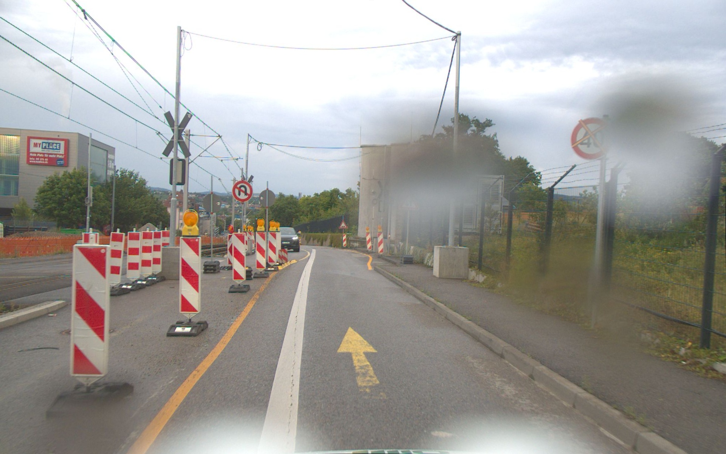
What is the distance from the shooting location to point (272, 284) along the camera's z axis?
16571 millimetres

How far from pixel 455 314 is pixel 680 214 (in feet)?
25.0

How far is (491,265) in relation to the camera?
720 inches

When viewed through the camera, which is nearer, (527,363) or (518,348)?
(527,363)

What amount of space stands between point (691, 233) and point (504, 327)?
24.6 feet

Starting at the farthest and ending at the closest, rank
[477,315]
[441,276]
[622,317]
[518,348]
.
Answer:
[441,276]
[477,315]
[622,317]
[518,348]

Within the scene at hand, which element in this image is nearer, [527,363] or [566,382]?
[566,382]

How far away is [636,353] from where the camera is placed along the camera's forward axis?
7.22m

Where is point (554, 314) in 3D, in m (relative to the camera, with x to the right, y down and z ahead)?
(3.15, 1.48, 10.35)

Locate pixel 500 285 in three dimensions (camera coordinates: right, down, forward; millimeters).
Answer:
(3109, 1398, 14417)

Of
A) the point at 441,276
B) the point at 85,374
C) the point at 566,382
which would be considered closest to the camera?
the point at 85,374

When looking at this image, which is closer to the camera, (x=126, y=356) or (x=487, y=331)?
(x=126, y=356)

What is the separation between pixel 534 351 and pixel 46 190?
85.1 m

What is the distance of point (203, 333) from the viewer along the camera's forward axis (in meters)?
8.52

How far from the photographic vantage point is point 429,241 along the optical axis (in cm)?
2438

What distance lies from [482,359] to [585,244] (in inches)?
495

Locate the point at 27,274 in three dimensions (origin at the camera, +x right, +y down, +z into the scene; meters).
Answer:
(-9.94, 1.41, 17.75)

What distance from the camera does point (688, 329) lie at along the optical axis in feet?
24.5

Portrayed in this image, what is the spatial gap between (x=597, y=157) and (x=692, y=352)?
10.1ft

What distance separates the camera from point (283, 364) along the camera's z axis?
677cm

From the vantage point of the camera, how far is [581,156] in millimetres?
8906

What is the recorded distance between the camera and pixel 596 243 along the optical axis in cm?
1856

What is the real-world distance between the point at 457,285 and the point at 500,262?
168cm
